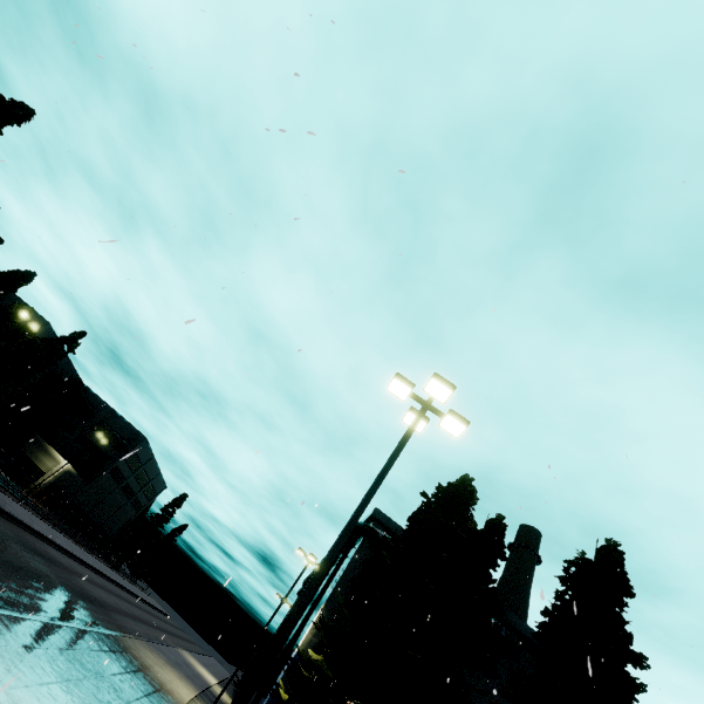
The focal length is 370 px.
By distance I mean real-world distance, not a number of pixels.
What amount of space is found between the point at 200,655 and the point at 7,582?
5703 centimetres

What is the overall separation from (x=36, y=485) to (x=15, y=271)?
26.5 metres

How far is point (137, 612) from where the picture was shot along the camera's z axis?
41343 millimetres

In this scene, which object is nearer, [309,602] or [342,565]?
[342,565]

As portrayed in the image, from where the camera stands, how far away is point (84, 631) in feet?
52.4

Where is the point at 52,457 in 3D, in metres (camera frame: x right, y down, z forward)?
(-40.56, 14.26, 51.64)

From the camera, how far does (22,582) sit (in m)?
16.1

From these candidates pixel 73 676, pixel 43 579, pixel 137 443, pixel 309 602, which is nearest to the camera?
pixel 73 676

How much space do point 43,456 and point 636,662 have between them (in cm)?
6431

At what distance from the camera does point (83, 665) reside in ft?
40.7

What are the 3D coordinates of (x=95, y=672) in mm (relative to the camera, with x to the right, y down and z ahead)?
(-8483, 10639, 12741)

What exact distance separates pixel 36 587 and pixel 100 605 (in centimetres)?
1203

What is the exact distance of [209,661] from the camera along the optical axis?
60.7m

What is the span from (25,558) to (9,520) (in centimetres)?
743

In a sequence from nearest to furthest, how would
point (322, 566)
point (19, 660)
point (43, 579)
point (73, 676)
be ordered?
1. point (322, 566)
2. point (19, 660)
3. point (73, 676)
4. point (43, 579)

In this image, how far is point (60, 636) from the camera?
12943 mm

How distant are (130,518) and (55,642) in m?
77.7

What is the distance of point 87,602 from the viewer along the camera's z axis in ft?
77.3

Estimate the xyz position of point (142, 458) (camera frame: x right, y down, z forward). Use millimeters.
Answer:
(-36843, 18756, 66957)

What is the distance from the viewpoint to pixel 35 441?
5242cm

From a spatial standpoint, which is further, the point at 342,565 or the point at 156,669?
the point at 342,565

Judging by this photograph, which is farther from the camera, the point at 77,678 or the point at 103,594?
the point at 103,594

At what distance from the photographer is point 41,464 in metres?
50.9
